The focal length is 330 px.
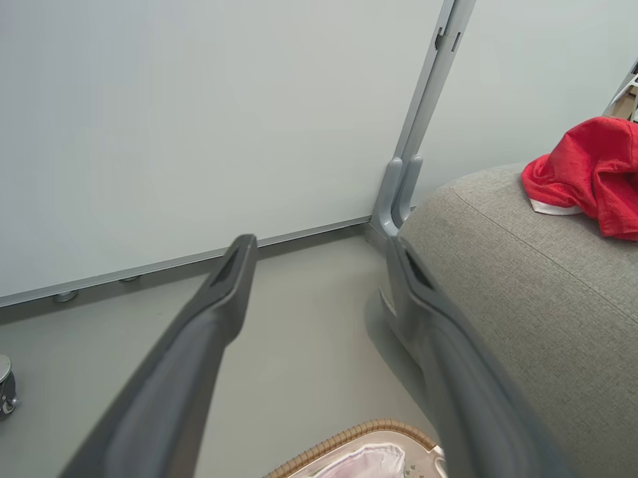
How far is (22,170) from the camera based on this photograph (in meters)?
0.378

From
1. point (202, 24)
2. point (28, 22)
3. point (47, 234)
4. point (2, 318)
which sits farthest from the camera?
point (2, 318)

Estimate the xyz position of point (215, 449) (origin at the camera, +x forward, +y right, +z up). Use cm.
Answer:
(43.8, -14.0, -28.8)

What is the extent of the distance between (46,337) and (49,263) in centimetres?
13.3

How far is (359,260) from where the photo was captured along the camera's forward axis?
0.796m

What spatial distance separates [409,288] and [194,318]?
2.06 inches

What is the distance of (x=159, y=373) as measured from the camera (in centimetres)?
6.1

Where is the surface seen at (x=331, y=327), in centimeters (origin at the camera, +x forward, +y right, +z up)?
(62.9, 2.5, -17.0)

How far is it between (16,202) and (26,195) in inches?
0.60

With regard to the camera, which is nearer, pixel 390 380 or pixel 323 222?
pixel 390 380

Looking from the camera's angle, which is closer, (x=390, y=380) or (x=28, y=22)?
(x=28, y=22)

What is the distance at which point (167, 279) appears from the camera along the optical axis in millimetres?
642

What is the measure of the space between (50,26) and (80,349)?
45.6 centimetres

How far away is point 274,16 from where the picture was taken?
425 millimetres

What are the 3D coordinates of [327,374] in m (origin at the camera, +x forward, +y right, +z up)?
(0.555, 0.016, -0.229)

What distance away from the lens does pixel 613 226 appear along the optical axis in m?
0.347

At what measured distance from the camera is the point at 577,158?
1.227 ft

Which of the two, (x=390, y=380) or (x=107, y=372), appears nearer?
(x=107, y=372)

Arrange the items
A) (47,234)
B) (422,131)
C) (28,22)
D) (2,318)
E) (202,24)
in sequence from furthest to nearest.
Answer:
(422,131) → (2,318) → (47,234) → (202,24) → (28,22)

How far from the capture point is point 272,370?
542 millimetres

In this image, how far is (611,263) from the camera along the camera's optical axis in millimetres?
337

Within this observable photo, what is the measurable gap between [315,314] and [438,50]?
1.886 ft

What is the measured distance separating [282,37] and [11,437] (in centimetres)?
65.5
